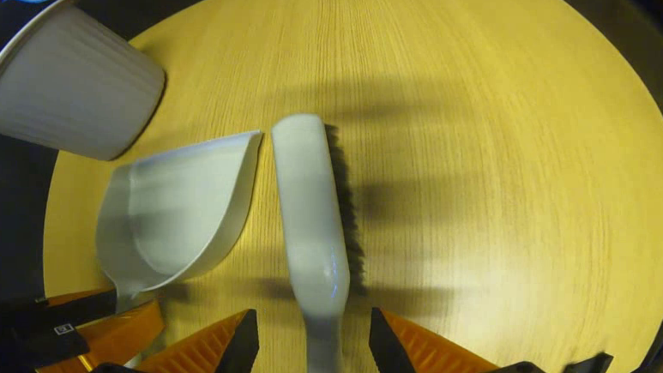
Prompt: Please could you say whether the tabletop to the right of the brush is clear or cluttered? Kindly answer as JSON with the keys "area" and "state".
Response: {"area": "tabletop to the right of the brush", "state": "clear"}

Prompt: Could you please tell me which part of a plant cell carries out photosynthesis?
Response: The chloroplast

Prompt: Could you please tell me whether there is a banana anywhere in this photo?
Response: No, there is no banana in view.

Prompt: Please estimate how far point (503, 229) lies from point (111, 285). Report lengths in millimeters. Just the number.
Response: 430

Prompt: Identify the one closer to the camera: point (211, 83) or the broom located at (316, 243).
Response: broom located at (316, 243)

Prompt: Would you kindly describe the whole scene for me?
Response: A round table with a light wood-grain top holds a pale dustpan, a matching hand brush with dark bristles, and a whitish container at the upper left. Orange and black gripper fingers reach in from the bottom edge, and another orange and black gripper is at the dustpan's handle on the lower left.

